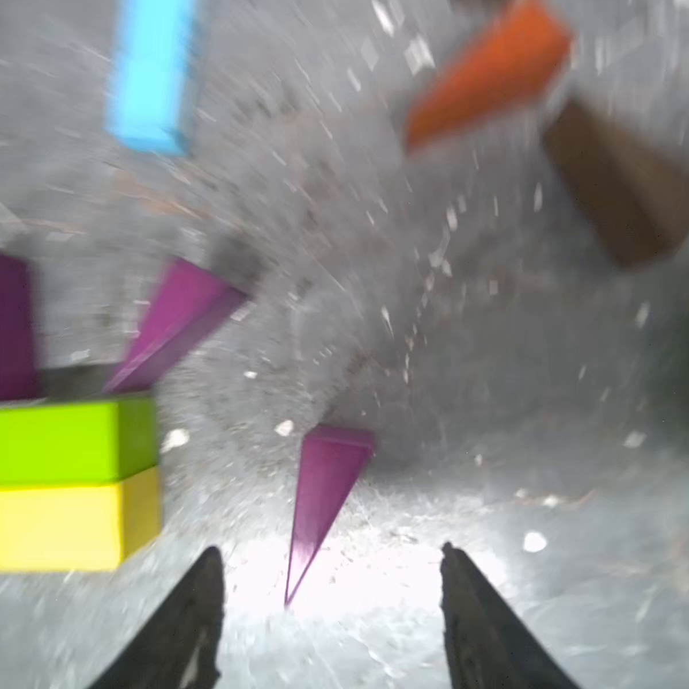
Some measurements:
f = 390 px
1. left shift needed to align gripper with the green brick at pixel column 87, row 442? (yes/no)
Yes.
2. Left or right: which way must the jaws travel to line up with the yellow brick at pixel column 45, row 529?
Left.
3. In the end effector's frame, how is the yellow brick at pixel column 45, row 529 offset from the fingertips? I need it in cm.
11.7 cm left, 4.2 cm down and 4.3 cm forward.
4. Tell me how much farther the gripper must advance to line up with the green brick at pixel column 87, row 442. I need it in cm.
5.8 cm.
